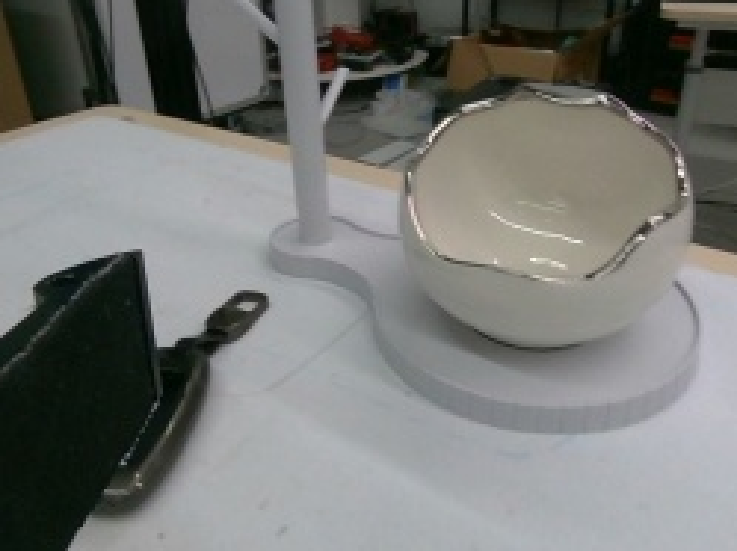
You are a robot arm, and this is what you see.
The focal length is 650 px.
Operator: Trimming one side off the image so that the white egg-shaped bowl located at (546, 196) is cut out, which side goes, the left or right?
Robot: Right.
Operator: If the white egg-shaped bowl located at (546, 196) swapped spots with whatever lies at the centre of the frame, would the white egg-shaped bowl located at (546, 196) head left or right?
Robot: Left.
